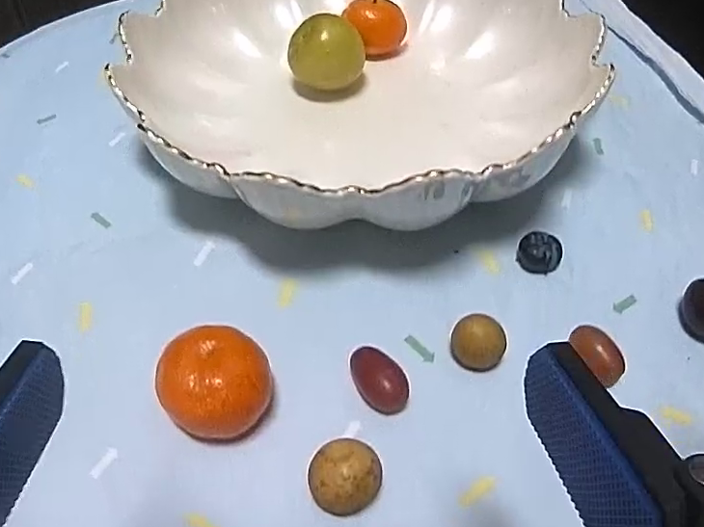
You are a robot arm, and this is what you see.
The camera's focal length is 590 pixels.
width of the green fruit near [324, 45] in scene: 5 cm
